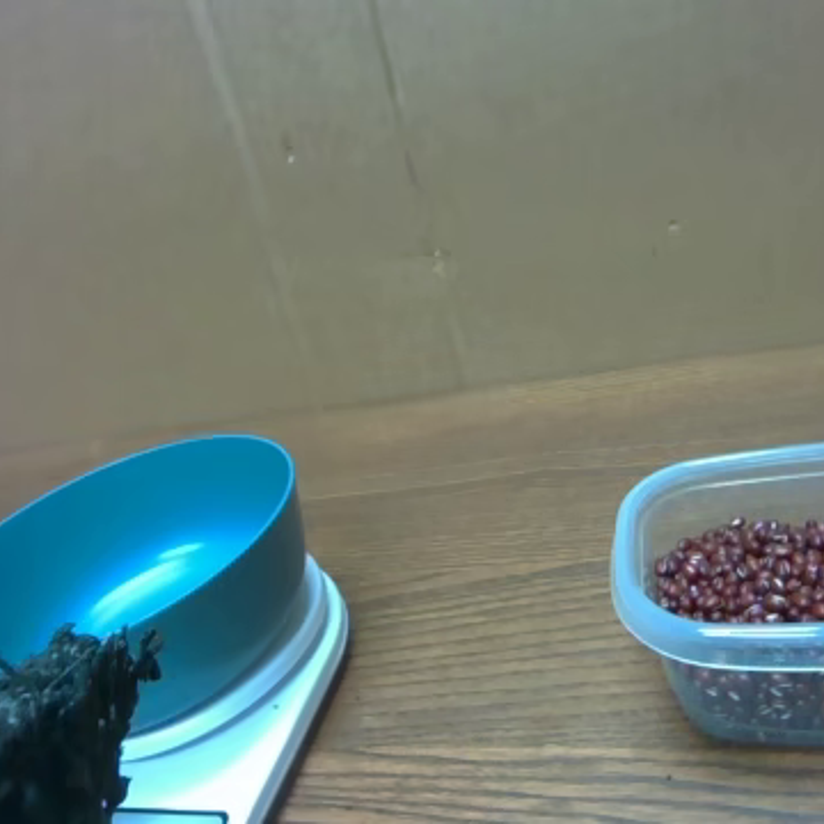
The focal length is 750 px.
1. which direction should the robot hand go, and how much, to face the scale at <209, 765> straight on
Left: 12.1 cm, down: 18.9 cm.
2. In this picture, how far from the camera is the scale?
30.5 cm.
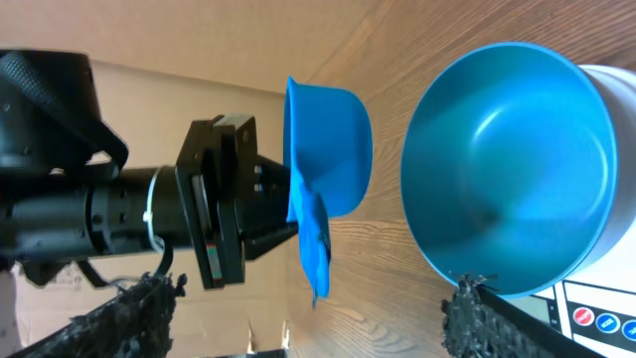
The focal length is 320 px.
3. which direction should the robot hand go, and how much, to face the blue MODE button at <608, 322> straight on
Right: 19.4 cm, down: 10.4 cm.
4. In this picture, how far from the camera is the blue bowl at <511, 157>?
26.6 cm.
